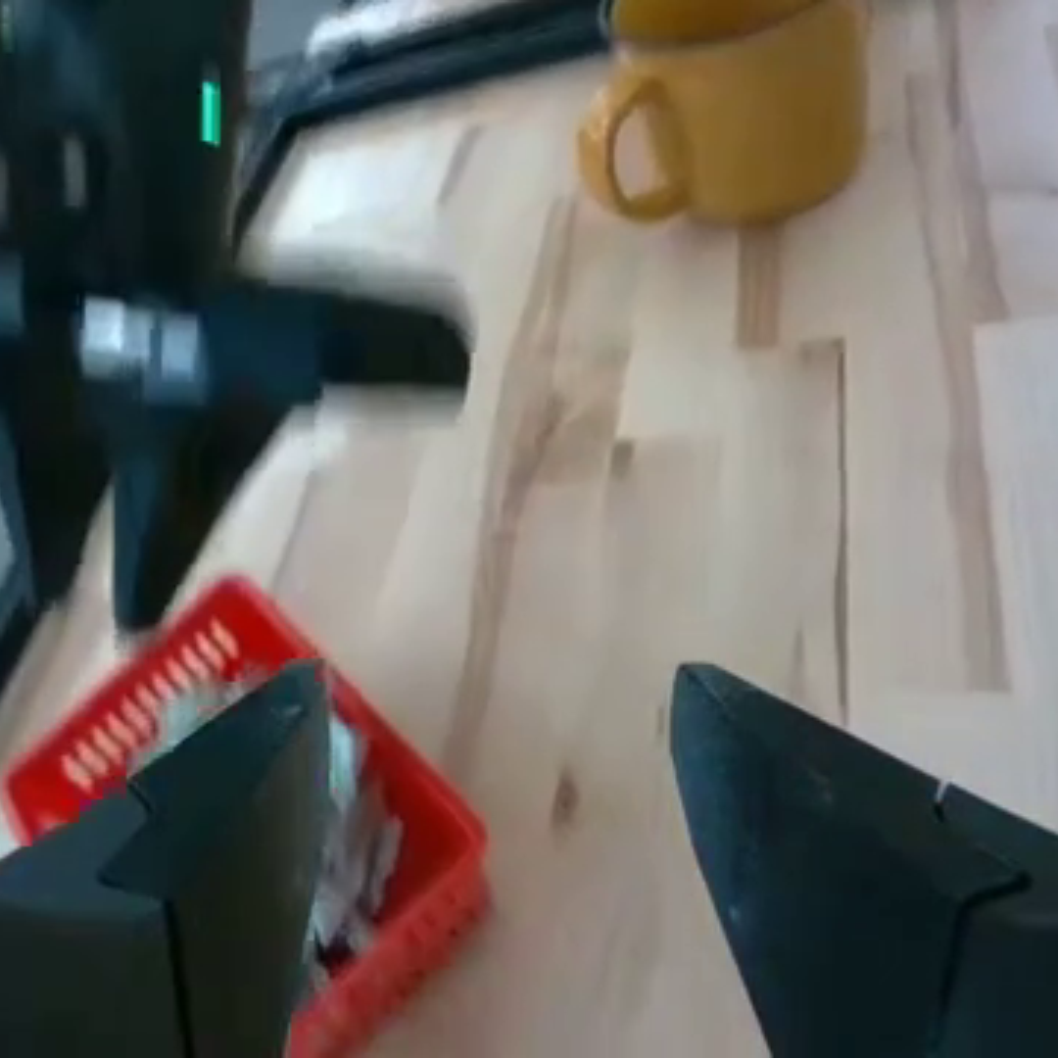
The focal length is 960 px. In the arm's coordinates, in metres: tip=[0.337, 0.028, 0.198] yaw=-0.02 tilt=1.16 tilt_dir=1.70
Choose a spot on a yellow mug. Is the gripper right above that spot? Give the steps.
Yellow mug: at (733, 107)
Going straight down, the gripper lands: below the picture
Gap right in the picture ≈ 0.094 m
Gap up in the picture ≈ 0.341 m
Picture right, in the arm's axes = (cos(yaw), sin(yaw)) = (cos(-0.02), sin(-0.02)) = (1.000, -0.020)
Picture up, in the arm's axes = (-sin(yaw), cos(yaw)) = (0.020, 1.000)
Move = gap right × picture right + gap up × picture up = 0.094 × (1.000, -0.020) + 0.341 × (0.020, 1.000) = (0.101, 0.339) m
Goal = tip + move = (0.337, 0.028) + (0.101, 0.339) = (0.438, 0.367) m
Distance to move = √(0.101² + 0.339²) = 0.354 m
Lined up (within 0.02 m)? 0.354 ≥ 0.02, so no
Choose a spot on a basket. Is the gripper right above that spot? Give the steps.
Basket: at (415, 912)
Going straight down, the gripper lands: below the picture
Gap right in the picture ≈ -0.060 m
Gap up in the picture ≈ 0.041 m
Picture right, in the arm's axes = (cos(yaw), sin(yaw)) = (cos(-0.02), sin(-0.02)) = (1.000, -0.020)
Picture up, in the arm's axes = (-sin(yaw), cos(yaw)) = (0.020, 1.000)
Move = gap right × picture right + gap up × picture up = -0.060 × (1.000, -0.020) + 0.041 × (0.020, 1.000) = (-0.059, 0.042) m
Goal = tip + move = (0.337, 0.028) + (-0.059, 0.042) = (0.278, 0.070) m
Distance to move = √((-0.059)² + 0.042²) = 0.072 m
Lined up (within 0.02 m)? 0.072 ≥ 0.02, so no
